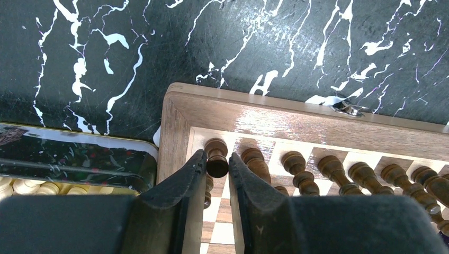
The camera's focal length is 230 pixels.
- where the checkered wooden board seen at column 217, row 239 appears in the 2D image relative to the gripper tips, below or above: below
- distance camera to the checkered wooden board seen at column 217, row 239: 22 centimetres
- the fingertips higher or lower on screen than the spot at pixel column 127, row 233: higher
